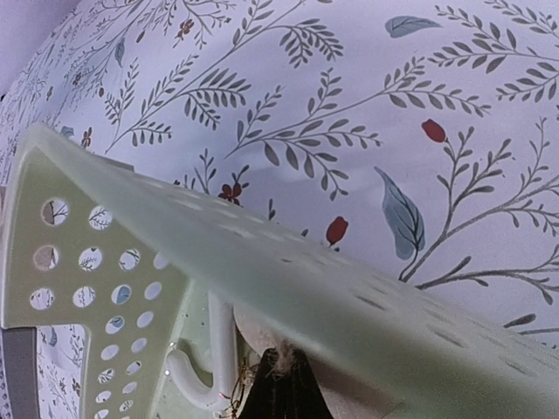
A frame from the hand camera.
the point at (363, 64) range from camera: 10.6 cm
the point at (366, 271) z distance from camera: 9.1 cm
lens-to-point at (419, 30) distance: 9.7 cm
